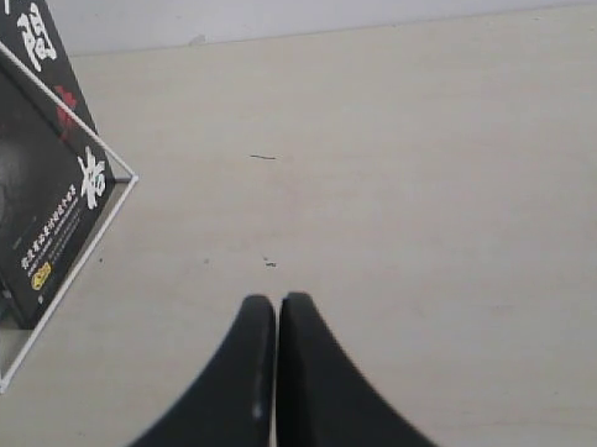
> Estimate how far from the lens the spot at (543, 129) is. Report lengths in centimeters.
around 45.6 centimeters
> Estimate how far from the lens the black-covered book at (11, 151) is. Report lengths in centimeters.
around 35.4 centimeters
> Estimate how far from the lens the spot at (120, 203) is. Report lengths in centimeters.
around 45.3 centimeters
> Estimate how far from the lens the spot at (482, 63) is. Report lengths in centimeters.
around 54.7 centimeters
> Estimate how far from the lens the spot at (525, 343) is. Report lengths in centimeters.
around 31.4 centimeters
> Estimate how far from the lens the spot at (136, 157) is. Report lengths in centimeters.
around 50.3 centimeters
